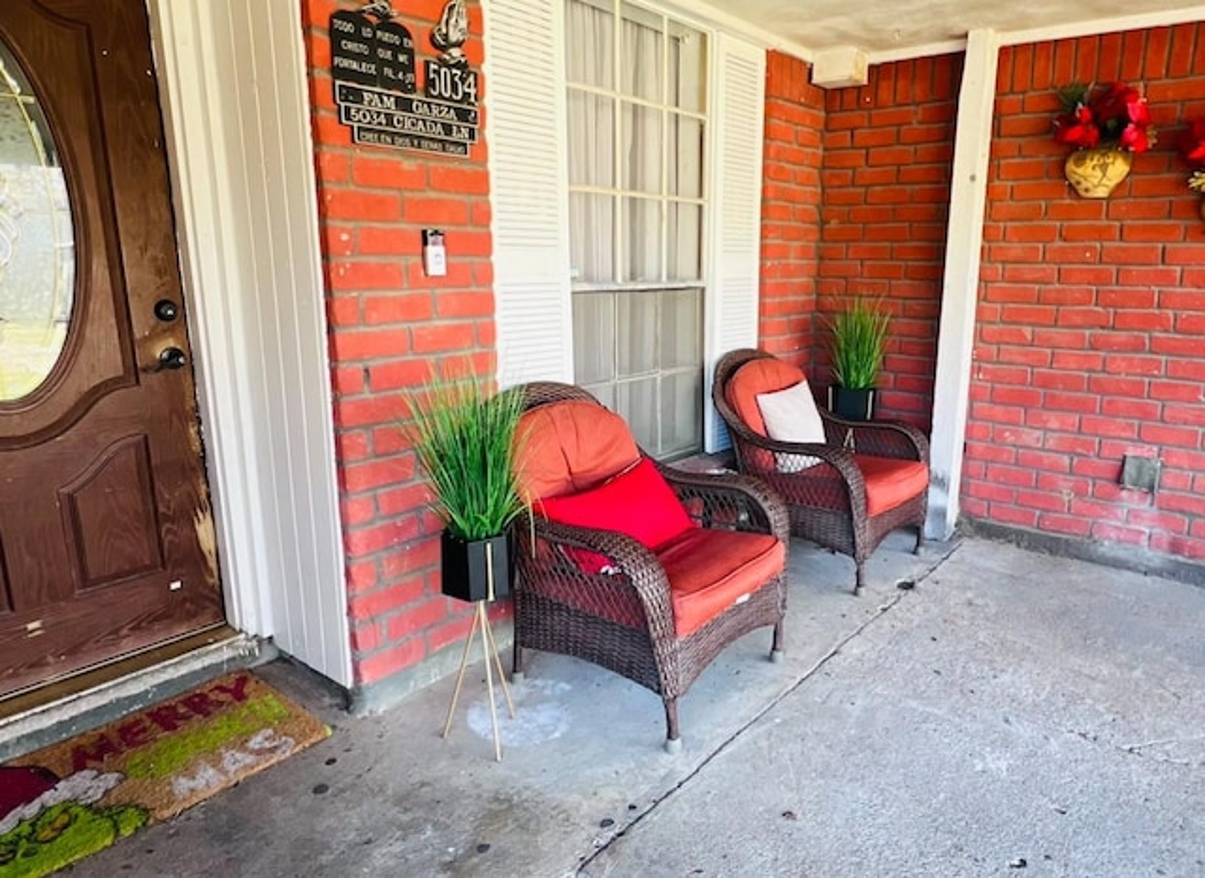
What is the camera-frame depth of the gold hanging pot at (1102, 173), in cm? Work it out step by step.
Edges: (1063, 169), (1131, 169)
Physical span across the view: about 27.1 cm
Span in the image = 1131 - 1063 = 68 px
Focal length: about 820 px
Depth = focal length * physical span / span in the image = 820 * 27.1 / 68 = 326.8 cm
